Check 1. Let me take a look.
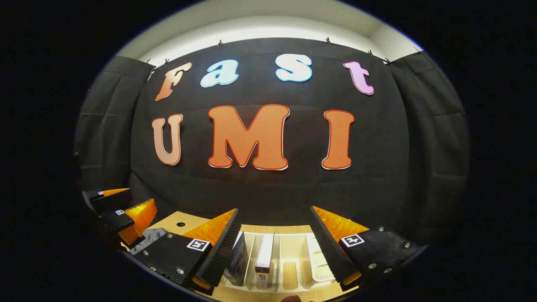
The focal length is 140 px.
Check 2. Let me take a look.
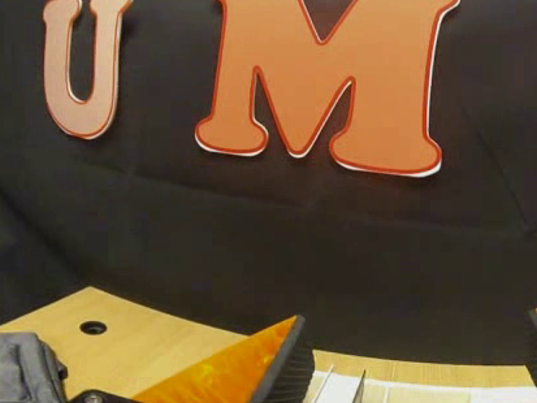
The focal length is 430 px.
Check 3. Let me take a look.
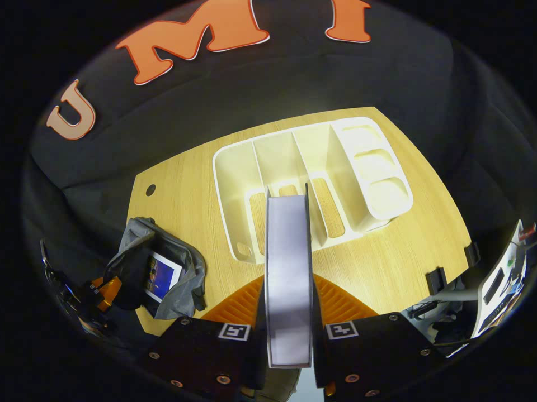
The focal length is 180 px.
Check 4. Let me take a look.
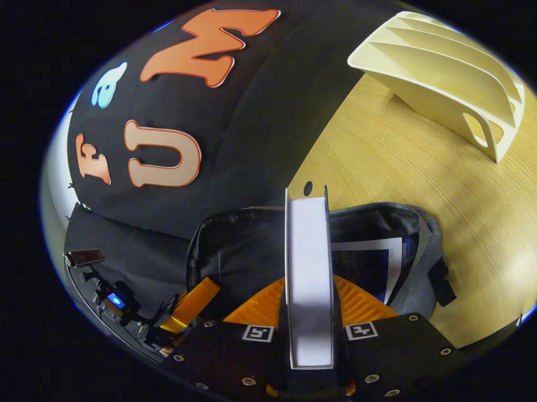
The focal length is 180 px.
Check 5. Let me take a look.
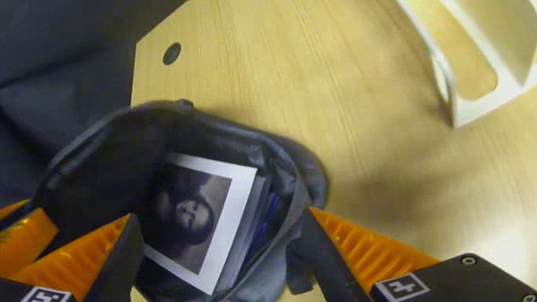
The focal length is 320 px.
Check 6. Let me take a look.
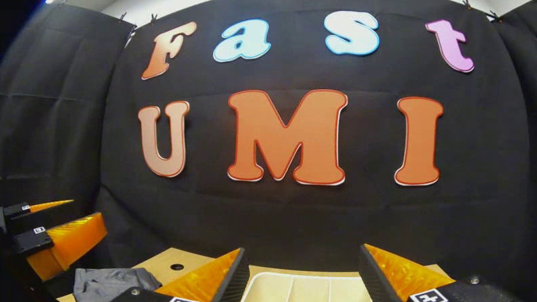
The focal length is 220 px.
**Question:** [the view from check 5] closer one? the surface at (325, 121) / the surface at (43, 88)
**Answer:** The surface at (325, 121)

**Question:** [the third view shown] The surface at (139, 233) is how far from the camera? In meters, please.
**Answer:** About 0.484 metres

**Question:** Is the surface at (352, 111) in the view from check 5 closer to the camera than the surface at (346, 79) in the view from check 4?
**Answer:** Yes

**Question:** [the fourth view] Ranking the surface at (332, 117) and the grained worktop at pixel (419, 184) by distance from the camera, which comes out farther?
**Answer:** The surface at (332, 117)

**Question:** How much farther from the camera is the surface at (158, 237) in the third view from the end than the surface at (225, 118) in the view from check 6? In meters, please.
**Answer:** 0.120 metres

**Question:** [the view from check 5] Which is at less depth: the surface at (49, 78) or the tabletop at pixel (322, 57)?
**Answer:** The tabletop at pixel (322, 57)

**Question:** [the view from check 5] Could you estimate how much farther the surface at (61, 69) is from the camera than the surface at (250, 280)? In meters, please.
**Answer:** About 0.375 metres

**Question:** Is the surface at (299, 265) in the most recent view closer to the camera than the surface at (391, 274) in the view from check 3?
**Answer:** No

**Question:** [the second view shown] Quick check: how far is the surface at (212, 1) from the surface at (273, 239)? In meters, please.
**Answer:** About 0.426 metres

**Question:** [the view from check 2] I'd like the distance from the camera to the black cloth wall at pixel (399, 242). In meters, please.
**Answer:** About 0.578 metres

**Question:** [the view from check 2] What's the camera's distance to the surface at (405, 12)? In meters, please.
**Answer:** About 0.467 metres

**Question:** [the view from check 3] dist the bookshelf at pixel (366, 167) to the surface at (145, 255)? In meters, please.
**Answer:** About 0.604 metres

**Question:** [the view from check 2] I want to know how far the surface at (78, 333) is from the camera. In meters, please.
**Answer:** About 0.742 metres

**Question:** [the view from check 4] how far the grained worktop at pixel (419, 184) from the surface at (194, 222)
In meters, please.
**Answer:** About 0.914 metres

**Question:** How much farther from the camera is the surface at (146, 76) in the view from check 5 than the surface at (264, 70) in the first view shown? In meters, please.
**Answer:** 0.119 metres

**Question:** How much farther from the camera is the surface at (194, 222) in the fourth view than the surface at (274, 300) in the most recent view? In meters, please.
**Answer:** 0.479 metres

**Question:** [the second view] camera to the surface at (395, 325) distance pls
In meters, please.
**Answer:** About 0.631 metres

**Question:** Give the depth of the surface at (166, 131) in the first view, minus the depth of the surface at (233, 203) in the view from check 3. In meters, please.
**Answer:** 0.208 metres

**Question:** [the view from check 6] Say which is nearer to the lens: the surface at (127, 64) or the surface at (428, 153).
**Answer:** The surface at (428, 153)

